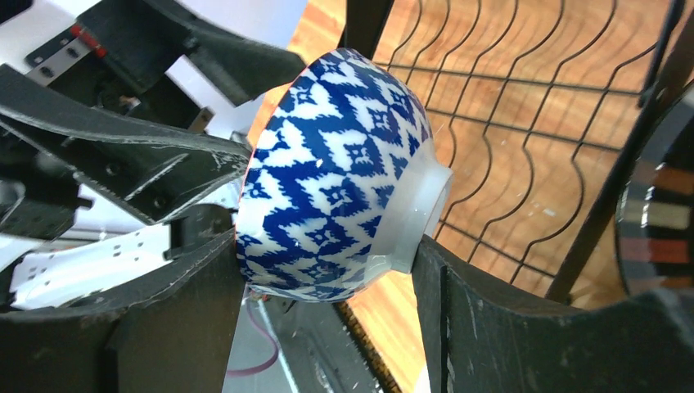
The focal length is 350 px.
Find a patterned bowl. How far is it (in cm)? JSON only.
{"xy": [348, 182], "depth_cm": 11.0}
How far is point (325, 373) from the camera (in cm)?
41.0
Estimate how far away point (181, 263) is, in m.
0.103
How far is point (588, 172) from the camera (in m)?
0.248
